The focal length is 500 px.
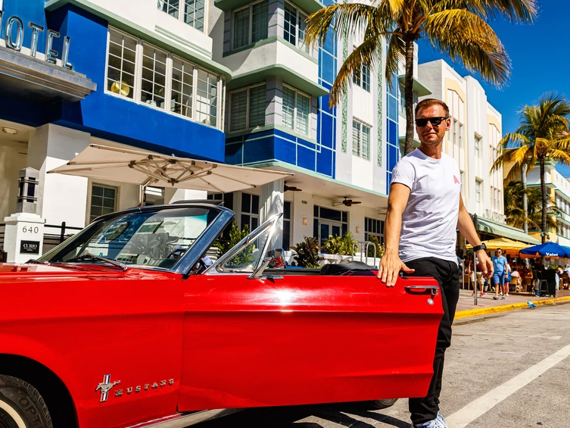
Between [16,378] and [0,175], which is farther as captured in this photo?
[0,175]

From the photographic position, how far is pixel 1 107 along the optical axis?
10.6 meters

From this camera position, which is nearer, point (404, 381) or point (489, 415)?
point (404, 381)

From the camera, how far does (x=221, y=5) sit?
55.9 feet

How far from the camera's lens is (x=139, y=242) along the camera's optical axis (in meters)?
3.13

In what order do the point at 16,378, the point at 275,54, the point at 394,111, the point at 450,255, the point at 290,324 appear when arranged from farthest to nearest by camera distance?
1. the point at 394,111
2. the point at 275,54
3. the point at 450,255
4. the point at 290,324
5. the point at 16,378

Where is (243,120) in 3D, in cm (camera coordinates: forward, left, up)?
(1666, 138, 309)

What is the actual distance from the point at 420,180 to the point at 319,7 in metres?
15.2

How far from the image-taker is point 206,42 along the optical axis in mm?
15373

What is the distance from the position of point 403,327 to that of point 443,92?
28300 millimetres

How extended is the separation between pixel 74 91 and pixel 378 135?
47.7 ft

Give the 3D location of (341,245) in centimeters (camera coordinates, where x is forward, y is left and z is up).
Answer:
(1694, -188, -107)

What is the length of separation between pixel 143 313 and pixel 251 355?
0.59m

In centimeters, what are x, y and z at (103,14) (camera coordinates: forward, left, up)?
(1175, 428, 471)

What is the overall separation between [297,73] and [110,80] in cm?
599

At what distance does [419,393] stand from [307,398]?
0.69 m

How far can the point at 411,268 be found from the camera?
123 inches

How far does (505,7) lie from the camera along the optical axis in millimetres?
11981

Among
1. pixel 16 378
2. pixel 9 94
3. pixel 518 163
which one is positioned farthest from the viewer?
pixel 518 163

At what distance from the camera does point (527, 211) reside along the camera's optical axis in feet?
138

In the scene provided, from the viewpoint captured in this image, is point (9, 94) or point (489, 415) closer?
point (489, 415)

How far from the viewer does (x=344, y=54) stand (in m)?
20.2

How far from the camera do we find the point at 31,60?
971 cm
